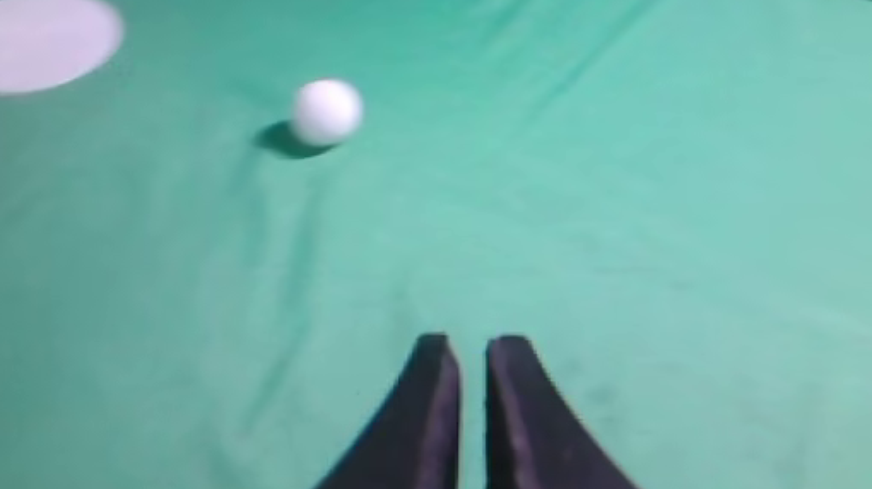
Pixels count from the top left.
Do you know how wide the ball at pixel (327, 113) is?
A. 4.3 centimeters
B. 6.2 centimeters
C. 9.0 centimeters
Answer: A.
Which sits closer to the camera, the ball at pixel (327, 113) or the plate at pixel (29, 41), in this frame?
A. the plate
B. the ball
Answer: B.
